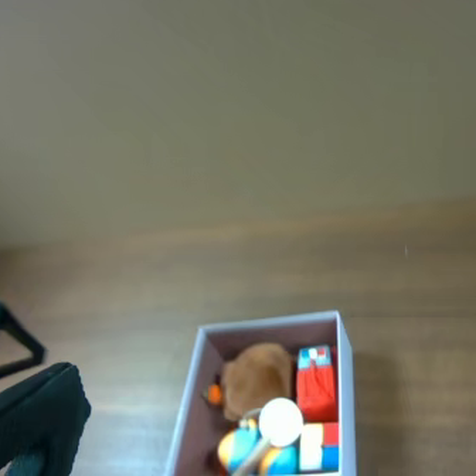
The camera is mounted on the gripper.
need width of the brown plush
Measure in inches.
4 inches
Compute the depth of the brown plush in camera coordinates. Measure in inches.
22 inches
